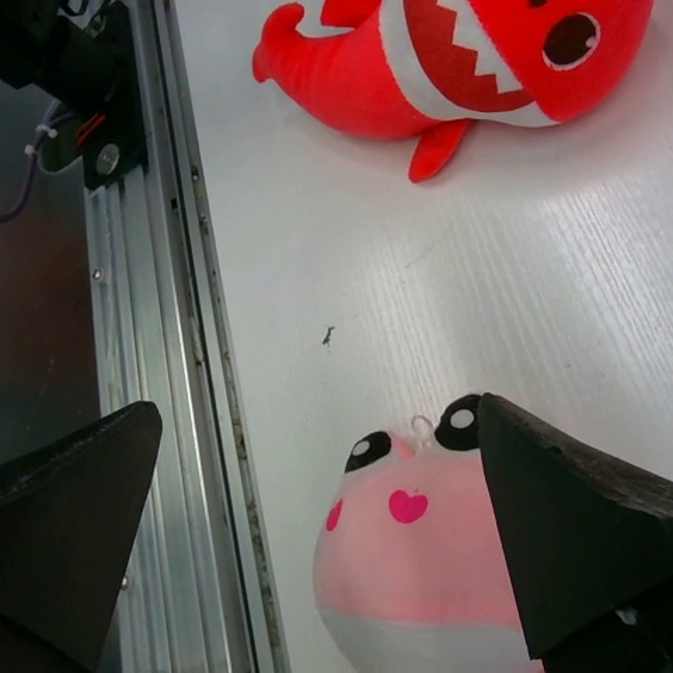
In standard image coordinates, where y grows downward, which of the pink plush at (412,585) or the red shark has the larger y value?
the pink plush
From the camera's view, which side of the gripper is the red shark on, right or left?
right
